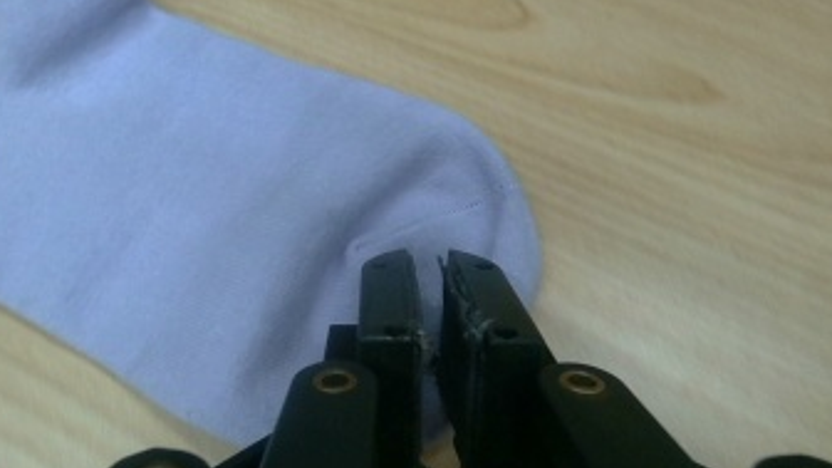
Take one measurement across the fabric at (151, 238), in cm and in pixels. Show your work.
True span ≈ 8.3 cm
Edges: (101, 360), (233, 40)
Apparent span = √((233 − 101)² + (360 − 40)²) = 346 px
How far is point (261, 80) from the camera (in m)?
0.118
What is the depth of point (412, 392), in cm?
7.5
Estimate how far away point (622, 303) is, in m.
0.115
